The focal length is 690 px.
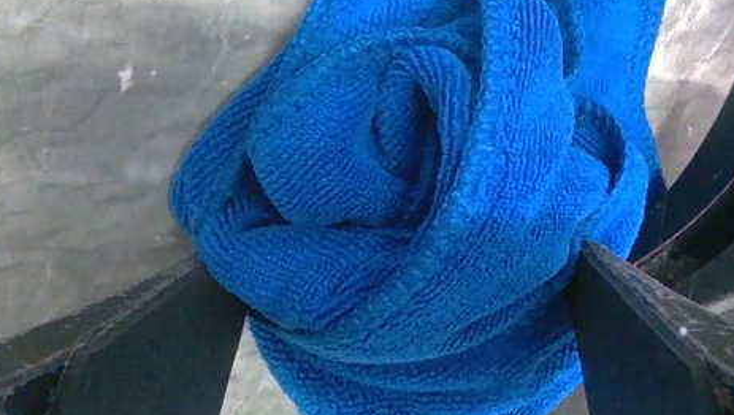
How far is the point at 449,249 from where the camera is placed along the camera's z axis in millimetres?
116

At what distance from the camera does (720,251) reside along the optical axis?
174 millimetres

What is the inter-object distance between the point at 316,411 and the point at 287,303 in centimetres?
2.9

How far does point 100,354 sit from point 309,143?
0.050m

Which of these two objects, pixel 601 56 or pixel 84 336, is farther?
pixel 601 56

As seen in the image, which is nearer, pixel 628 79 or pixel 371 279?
pixel 371 279

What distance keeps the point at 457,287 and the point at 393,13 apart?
58mm

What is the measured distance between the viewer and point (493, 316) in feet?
0.414

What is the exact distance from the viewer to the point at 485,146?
0.377 feet

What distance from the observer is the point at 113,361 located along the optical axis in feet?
0.309

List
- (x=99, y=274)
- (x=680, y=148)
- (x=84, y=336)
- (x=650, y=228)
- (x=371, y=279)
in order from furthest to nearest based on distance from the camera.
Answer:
(x=680, y=148) > (x=650, y=228) > (x=99, y=274) > (x=371, y=279) > (x=84, y=336)

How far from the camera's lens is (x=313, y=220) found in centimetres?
12.6

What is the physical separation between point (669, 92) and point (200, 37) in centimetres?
15.5

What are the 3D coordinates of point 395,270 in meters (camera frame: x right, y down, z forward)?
(0.005, 0.011, 0.120)

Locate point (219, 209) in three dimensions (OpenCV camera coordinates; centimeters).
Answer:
(-2.7, 0.0, 13.3)

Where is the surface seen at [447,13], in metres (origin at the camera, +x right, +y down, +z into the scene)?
(0.017, -0.040, 0.139)

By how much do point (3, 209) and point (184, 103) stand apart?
37mm

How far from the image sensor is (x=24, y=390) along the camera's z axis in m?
0.076

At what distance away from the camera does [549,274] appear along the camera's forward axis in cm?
12.6

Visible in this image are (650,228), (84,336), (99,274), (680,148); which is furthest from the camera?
(680,148)

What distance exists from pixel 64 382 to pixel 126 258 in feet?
0.214

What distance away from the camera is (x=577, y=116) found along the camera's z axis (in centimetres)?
14.1

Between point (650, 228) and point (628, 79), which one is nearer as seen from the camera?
point (628, 79)
